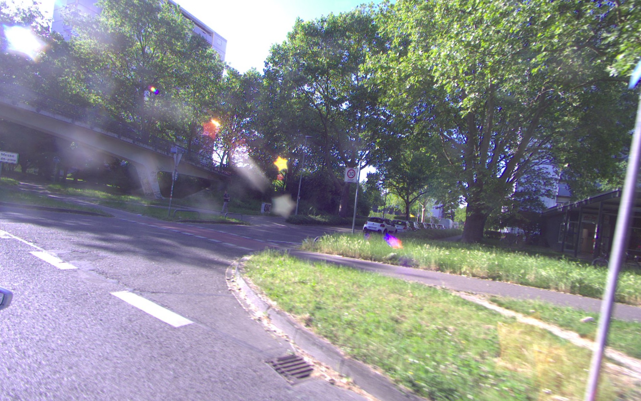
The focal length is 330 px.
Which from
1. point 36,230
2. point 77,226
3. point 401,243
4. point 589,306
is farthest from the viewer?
point 401,243

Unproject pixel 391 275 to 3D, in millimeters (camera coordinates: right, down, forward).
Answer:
(1651, 1520, 7883)

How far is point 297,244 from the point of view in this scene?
43.8 ft

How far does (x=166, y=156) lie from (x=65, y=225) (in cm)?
2357

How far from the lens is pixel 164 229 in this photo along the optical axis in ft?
38.6

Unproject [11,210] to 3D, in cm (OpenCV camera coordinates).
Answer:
(-1099, 4, 1165)

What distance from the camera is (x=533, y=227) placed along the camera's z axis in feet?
132

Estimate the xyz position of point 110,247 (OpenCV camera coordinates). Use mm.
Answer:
(-4740, 815, 7387)

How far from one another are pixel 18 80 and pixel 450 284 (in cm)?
3245

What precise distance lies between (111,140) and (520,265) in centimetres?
3019

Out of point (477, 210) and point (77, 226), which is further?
point (477, 210)

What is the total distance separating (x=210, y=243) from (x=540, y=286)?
8960 millimetres

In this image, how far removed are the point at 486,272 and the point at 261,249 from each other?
21.3 feet

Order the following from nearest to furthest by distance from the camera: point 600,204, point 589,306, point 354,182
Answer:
point 589,306
point 354,182
point 600,204

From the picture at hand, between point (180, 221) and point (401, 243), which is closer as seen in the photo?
point (401, 243)

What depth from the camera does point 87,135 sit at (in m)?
25.8

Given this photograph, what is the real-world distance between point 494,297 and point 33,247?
918cm

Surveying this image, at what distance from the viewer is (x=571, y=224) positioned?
26159 millimetres

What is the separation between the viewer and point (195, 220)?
16900 mm

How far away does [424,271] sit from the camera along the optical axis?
351 inches

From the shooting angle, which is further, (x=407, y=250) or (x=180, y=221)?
(x=180, y=221)

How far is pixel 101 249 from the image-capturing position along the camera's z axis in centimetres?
714

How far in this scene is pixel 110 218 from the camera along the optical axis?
13652 millimetres
